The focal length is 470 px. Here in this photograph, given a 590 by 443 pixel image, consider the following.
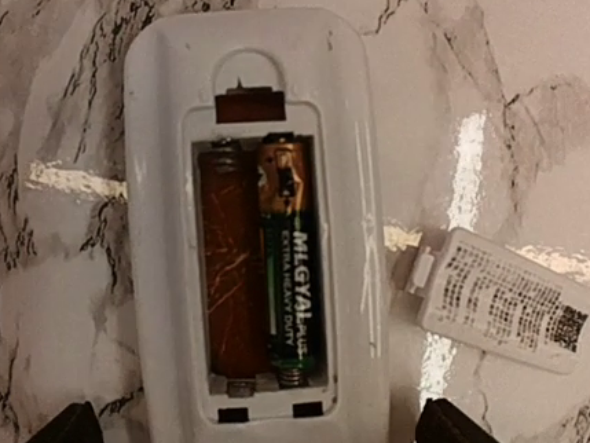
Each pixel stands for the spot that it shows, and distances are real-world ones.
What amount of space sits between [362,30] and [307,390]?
0.08 metres

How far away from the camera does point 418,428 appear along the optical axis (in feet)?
0.32

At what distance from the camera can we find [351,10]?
0.10 meters

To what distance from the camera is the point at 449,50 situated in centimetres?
10.6

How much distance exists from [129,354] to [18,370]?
30 mm

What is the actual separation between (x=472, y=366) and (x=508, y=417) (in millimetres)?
20

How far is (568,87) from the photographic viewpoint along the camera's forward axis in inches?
4.33

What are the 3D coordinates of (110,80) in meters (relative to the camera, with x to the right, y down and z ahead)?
(-0.042, -0.032, 0.096)

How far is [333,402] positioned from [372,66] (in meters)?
0.07

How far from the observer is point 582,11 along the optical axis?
0.11 metres

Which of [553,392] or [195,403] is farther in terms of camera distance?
[553,392]

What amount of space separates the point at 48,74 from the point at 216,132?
0.05m

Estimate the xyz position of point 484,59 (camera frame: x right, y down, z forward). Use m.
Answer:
(0.049, -0.040, 0.107)

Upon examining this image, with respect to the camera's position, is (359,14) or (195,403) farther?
(359,14)

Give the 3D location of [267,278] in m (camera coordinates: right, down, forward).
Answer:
(-0.005, 0.010, 0.084)

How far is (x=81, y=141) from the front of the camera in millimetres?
96

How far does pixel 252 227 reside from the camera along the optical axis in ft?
0.28

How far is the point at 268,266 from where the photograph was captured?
3.29 inches

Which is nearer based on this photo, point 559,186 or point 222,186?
point 222,186

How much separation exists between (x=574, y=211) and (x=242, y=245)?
88mm

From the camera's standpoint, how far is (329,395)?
8.3 centimetres
